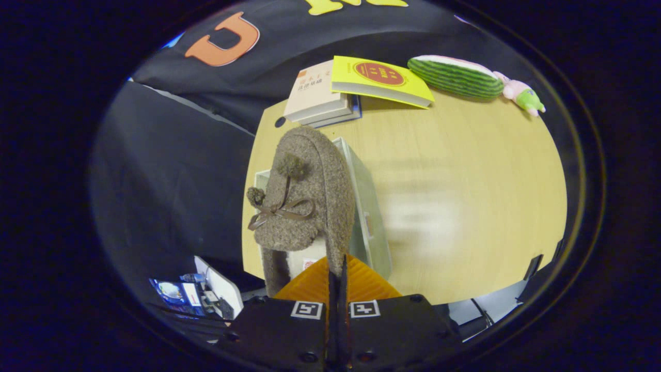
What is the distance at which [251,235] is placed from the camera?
49.5cm

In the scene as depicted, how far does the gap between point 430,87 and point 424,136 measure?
9.31 inches

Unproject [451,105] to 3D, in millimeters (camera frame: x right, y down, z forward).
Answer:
(327, -270, 322)

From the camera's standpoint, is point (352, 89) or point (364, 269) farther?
point (352, 89)

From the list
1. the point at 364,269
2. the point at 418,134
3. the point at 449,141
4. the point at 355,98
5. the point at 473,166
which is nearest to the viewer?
the point at 364,269

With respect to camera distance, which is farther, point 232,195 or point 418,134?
point 232,195

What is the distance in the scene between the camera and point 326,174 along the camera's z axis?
14.5 centimetres

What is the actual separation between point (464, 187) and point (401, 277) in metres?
0.26

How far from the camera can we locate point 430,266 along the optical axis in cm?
27.0

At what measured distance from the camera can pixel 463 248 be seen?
24.5cm

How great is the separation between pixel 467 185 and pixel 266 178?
16.50 inches

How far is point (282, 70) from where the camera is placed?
460 mm

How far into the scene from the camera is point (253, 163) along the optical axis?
57.7 centimetres

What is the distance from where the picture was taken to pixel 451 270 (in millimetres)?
243

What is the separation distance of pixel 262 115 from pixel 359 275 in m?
0.89

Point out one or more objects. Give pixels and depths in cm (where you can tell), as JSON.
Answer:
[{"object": "wooden table", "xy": [465, 196], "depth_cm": 27.3}, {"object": "yellow book", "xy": [379, 79], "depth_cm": 30.2}, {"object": "small pink-green toy", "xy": [521, 95]}, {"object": "grey-brown woolly shoe", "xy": [304, 201], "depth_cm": 14.2}, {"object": "clear storage box", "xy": [369, 217]}, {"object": "watermelon plush", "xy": [454, 77]}]

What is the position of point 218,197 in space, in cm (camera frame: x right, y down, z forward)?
(-67.9, 6.2, 79.3)

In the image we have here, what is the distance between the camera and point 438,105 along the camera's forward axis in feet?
1.11
